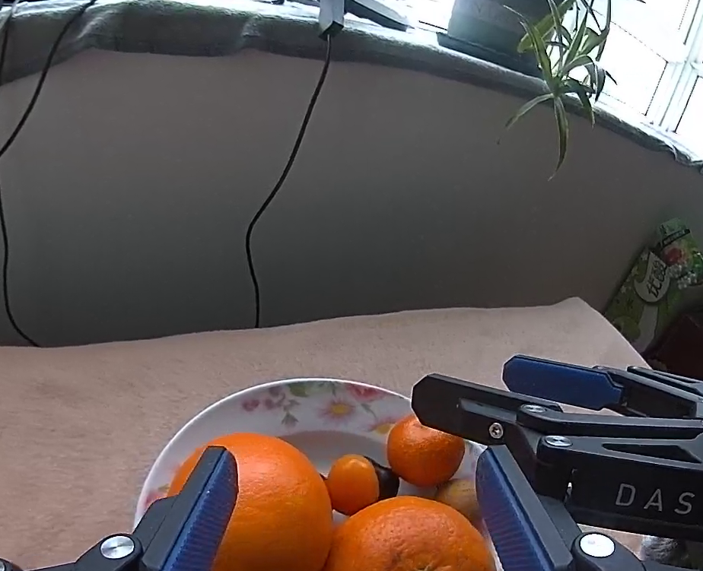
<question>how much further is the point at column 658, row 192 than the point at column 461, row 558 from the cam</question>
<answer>50.8 cm</answer>
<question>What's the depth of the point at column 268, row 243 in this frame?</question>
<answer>43.9 cm</answer>
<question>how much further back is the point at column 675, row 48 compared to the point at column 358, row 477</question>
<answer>123.5 cm</answer>
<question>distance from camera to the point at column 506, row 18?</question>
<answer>44.6 cm</answer>
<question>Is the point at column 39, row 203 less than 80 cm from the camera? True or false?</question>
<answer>true</answer>
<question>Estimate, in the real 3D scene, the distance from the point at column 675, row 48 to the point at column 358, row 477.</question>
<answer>212.9 cm</answer>
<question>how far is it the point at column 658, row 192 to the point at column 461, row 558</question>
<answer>74.4 cm</answer>
